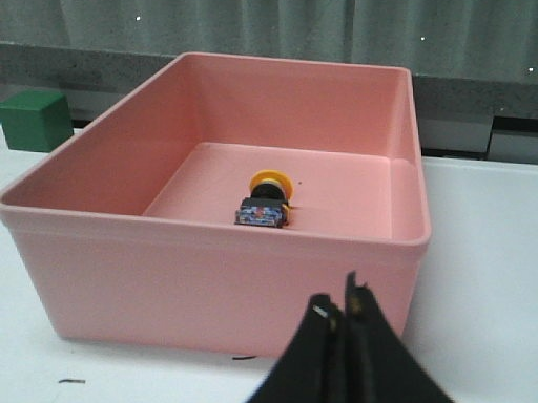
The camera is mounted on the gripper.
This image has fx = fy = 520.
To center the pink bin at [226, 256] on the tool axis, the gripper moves 2.5 inches left and 2.5 inches down.
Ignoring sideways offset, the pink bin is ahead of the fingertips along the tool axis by 6.2 inches.
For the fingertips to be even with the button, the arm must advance 12.0 inches.
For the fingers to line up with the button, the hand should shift 2.4 inches left.
